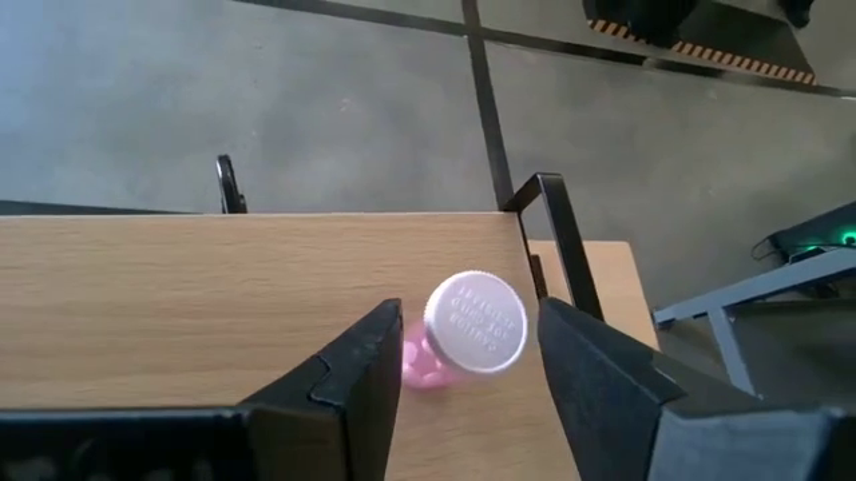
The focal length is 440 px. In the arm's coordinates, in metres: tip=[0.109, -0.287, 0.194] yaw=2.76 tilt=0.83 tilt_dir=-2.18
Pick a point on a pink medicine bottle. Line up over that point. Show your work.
Pink medicine bottle: pixel (471, 328)
Where the gripper would land: (479, 315)
Gap right in the image ≈ -0.003 m
Gap up in the image ≈ -0.004 m
Image right, in the arm's axes = (cos(yaw), sin(yaw)) = (cos(2.76), sin(2.76)) = (-0.928, 0.372)
Image up, in the arm's axes = (-sin(yaw), cos(yaw)) = (-0.372, -0.928)
Move = gap right × image right + gap up × image up = -0.003 × (-0.928, 0.372) + (-0.004) × (-0.372, -0.928) = (0.004, 0.003) m
Target = tip + move = (0.109, -0.287) + (0.004, 0.003) = (0.113, -0.284) m
Distance to move = √(0.004² + 0.003²) = 0.005 m
Lined up before the move (within 0.02 m)? 0.005 < 0.02, so yes
